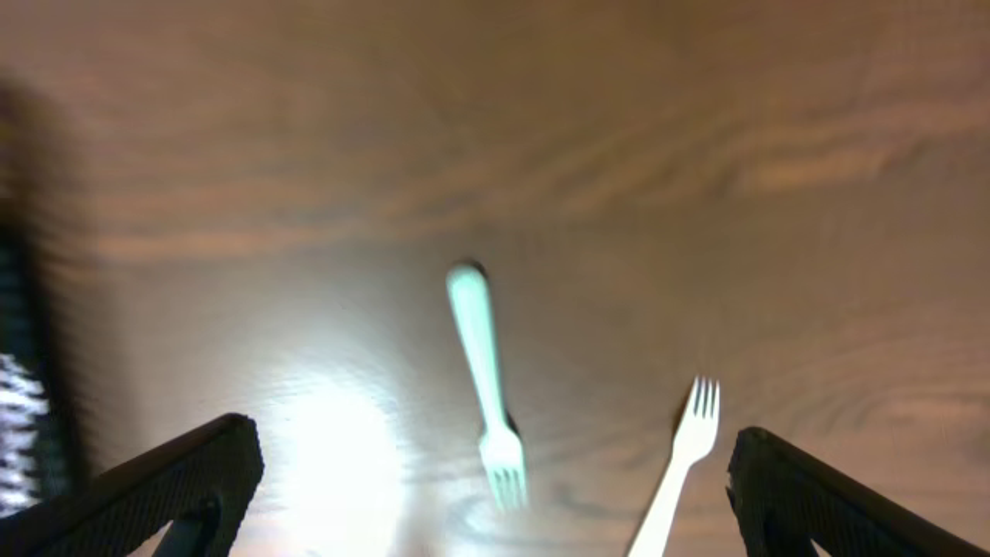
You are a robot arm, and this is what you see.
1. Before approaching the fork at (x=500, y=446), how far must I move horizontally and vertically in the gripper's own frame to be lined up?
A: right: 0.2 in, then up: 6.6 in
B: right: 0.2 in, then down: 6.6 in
B
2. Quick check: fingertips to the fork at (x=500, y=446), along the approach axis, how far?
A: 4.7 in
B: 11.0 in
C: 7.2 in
C
